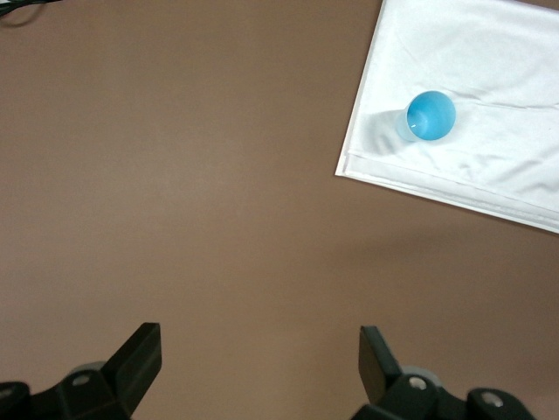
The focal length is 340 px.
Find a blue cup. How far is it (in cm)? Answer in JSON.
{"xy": [428, 118], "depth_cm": 52.4}
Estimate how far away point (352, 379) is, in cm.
64.0
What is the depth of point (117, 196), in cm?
62.2
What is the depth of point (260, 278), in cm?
62.7
